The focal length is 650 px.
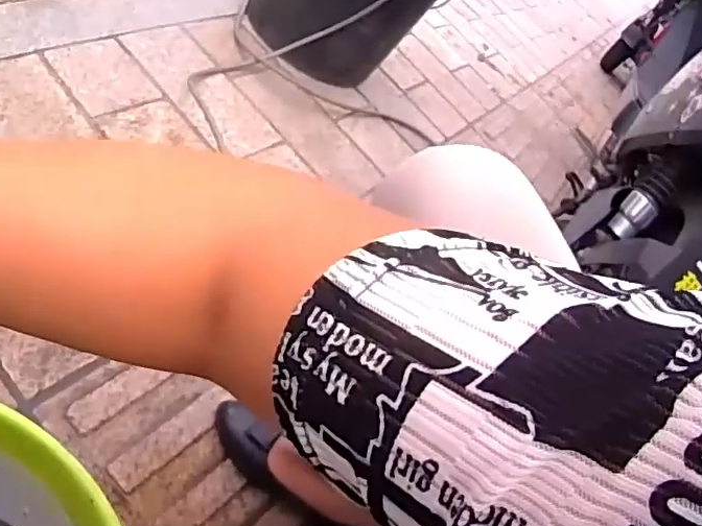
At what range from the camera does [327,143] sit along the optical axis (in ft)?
3.832

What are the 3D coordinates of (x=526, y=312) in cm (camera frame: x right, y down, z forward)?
(4.3, 1.2, 15.3)

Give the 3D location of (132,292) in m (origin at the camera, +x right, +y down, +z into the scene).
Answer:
(-0.072, 0.011, 0.206)

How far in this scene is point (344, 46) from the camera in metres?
1.217

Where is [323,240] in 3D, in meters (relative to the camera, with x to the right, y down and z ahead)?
(-0.009, -0.007, 0.215)

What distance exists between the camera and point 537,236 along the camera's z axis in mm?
453

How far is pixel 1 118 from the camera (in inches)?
29.41

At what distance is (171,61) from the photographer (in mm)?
1037

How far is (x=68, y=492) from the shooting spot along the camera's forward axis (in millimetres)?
464

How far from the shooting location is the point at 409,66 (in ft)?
5.230

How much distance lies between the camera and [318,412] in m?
0.171

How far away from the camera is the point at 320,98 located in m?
1.228

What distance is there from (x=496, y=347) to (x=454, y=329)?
0.013 metres
